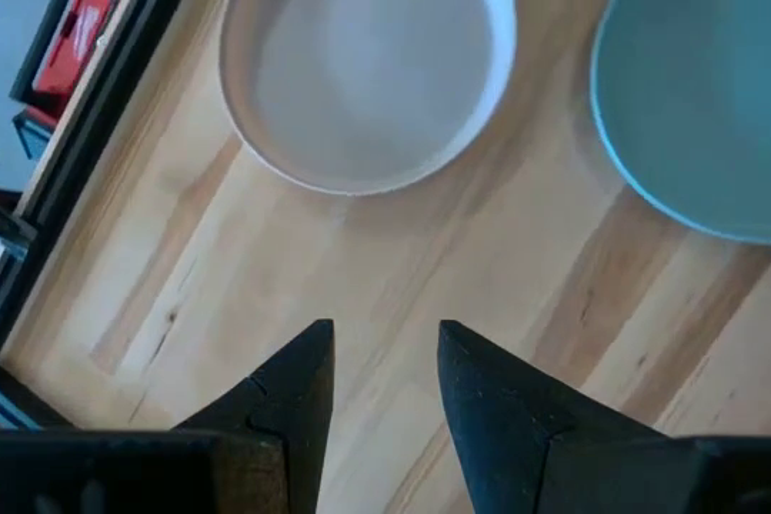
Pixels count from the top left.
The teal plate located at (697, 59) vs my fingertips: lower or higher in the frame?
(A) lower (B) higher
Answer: B
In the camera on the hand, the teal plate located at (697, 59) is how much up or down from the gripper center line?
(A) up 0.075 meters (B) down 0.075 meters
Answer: A
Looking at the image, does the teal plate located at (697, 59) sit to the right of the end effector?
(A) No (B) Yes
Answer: B
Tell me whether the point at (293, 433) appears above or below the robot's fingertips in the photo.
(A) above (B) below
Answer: B
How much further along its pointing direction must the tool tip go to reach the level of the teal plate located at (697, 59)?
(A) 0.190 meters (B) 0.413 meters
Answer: A
